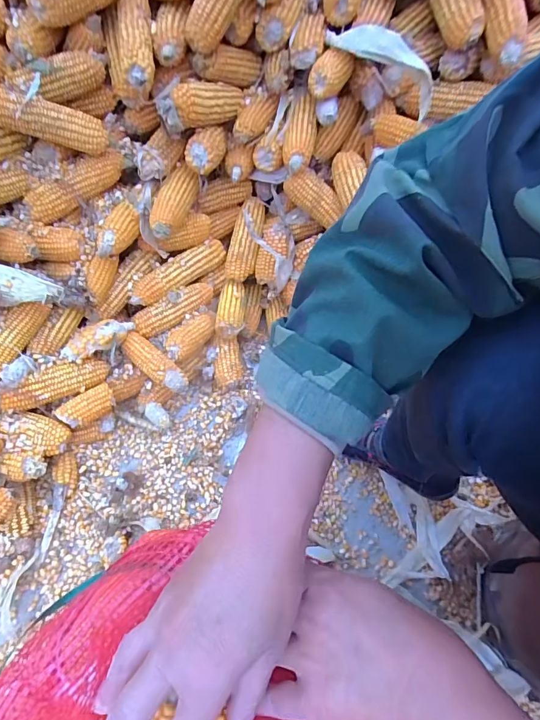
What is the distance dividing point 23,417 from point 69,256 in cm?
24.4

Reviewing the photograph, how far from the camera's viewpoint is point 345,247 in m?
0.246

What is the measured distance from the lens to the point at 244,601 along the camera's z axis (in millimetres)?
204

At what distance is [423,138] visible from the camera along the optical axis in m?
0.262

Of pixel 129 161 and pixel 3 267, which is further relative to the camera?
pixel 129 161

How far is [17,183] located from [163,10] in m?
0.285

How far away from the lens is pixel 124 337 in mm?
634

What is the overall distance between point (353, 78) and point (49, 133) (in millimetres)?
417

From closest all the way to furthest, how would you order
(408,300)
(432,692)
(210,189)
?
1. (432,692)
2. (408,300)
3. (210,189)

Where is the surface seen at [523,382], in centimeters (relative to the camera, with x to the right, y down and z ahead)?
(14.7, 1.6, 25.5)

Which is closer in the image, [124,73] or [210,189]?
[124,73]

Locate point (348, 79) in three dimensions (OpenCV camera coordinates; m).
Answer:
(0.104, -0.382, 0.615)

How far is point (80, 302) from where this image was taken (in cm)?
60.1

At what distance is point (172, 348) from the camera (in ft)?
2.131

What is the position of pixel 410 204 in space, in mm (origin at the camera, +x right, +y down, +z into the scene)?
(75, -83, 240)

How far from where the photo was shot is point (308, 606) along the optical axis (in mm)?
237

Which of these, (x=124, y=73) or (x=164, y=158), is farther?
(x=164, y=158)

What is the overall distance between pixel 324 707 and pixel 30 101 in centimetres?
66.3

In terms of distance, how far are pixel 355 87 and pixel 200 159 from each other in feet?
0.785

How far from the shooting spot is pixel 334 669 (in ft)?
0.694

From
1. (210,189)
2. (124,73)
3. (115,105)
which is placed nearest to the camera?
(124,73)

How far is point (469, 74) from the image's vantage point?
1.953 ft

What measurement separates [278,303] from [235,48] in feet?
1.169
